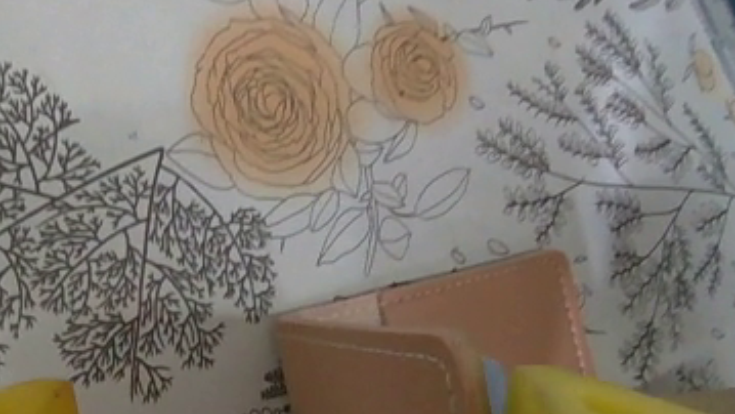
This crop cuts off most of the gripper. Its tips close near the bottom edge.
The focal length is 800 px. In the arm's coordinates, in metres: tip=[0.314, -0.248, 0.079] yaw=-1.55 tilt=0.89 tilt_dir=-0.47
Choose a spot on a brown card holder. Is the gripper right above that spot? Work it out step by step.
Brown card holder: pixel (385, 363)
Going straight down, the gripper lands at: (119, 397)
Gap right in the picture ~ 0.025 m
Gap up in the picture ~ 0.005 m
Picture right, in the arm's axes = (cos(yaw), sin(yaw)) = (cos(-1.55), sin(-1.55)) = (0.021, -1.000)
Picture up, in the arm's axes = (-sin(yaw), cos(yaw)) = (1.000, 0.021)
Move = gap right * picture right + gap up * picture up = 0.025 * (0.021, -1.000) + 0.005 * (1.000, 0.021) = (0.006, -0.025) m
New position = tip + move = (0.314, -0.248) + (0.006, -0.025) = (0.320, -0.273) m
Length of the move = sqrt(0.006**2 + (-0.025)**2) = 0.026 m
Lined up (within 0.02 m)? 0.026 >= 0.02, so no
